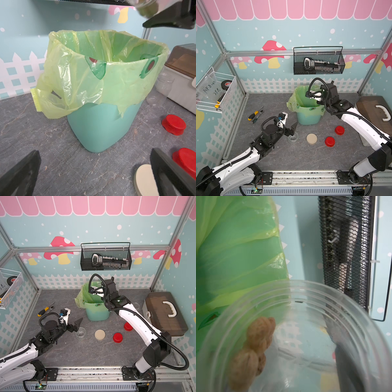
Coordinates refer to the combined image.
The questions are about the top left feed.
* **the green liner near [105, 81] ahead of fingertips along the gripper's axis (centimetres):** 7.9
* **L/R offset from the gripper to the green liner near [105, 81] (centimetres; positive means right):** 1.5
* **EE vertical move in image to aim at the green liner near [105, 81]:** up
